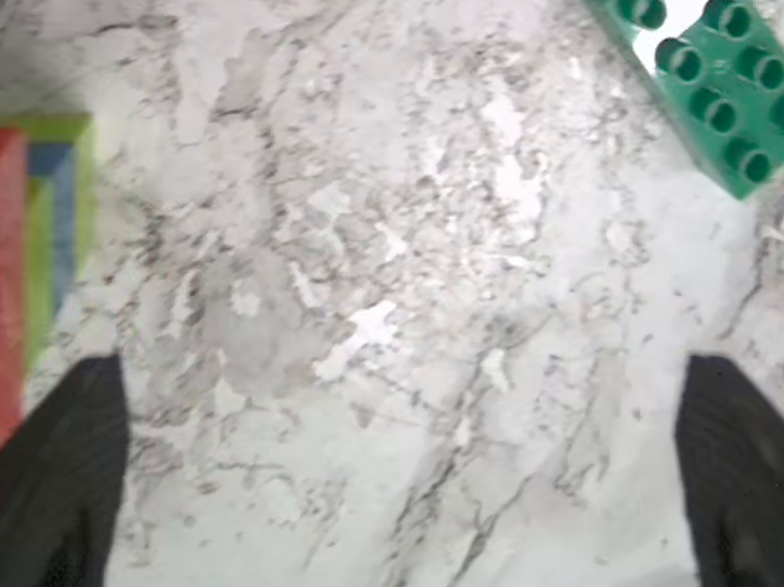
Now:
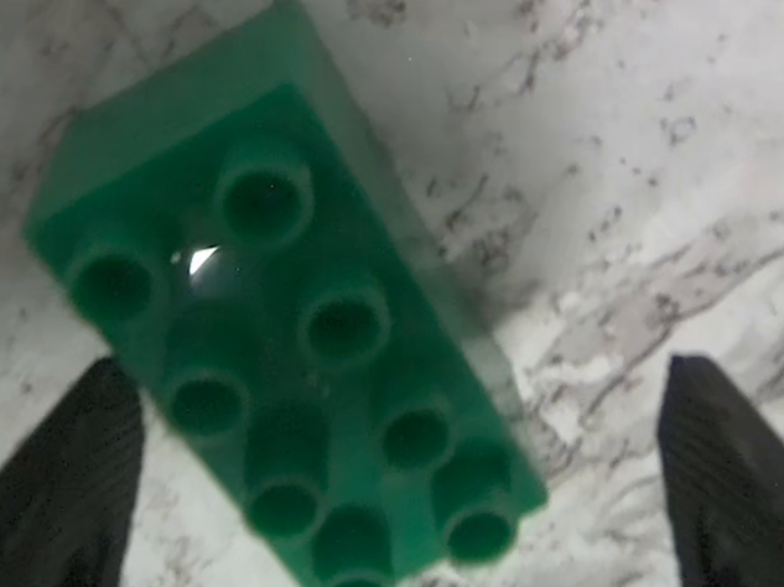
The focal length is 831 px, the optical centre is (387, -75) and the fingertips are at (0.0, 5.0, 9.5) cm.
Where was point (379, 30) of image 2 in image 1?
out of view
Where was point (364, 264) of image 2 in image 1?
out of view
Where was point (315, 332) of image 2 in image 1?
[727, 29]
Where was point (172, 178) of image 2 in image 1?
out of view
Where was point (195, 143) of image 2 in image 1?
out of view
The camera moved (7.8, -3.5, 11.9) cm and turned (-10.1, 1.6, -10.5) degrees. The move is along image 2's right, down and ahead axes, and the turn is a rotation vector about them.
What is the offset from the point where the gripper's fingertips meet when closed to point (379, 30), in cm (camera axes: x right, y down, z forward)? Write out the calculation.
In image 1: out of view, so can't triangulate
Estimated depth ≈ 9.4 cm
Right of the camera = (x − centre x) × depth / focal length = (379 − 387) × 9.4 / 831 = -0.1 cm
Down from the camera = (y − centre y) × depth / focal length = (30 − (-75)) × 9.4 / 831 = 1.2 cm
From the fingertips = (right, down, depth) − fingertips = (-0.1, 1.2, 9.4) − (0.0, 5.0, 9.5) = (-0.1, -3.8, -0.1) cm
Is that point where the fingertips would close? no
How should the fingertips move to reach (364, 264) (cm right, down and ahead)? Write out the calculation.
In image 1: out of view, so can't triangulate
Estimated depth ≈ 8.0 cm
Right of the camera ≈ -0.2 cm
Down from the camera ≈ 3.1 cm
From the fingertips = (right, down, depth) − fingertips = (-0.2, 3.1, 8.0) − (0.0, 5.0, 9.5) = (-0.2, -1.9, -1.5) cm
Is that point where the fingertips would close? no
